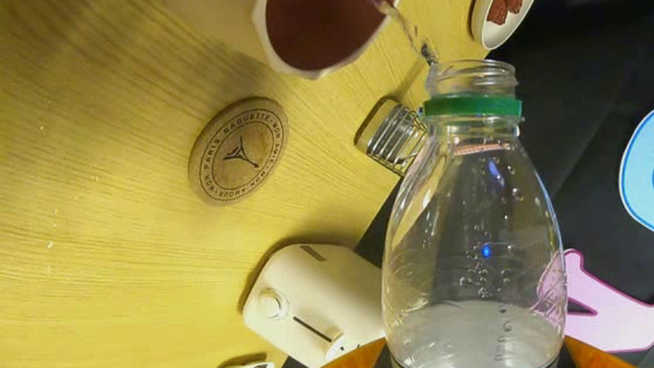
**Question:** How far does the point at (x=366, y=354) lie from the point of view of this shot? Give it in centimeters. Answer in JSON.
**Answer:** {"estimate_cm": 12.6}

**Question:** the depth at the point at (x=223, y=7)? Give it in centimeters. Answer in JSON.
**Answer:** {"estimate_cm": 13.0}

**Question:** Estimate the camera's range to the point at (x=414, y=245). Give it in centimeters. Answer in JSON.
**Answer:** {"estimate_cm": 10.2}

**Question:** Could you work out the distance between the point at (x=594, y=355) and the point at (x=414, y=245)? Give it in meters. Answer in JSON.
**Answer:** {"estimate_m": 0.076}

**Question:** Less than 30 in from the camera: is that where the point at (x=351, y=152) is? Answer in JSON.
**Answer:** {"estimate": true}

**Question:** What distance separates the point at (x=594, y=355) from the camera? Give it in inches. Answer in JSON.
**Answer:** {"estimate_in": 3.6}

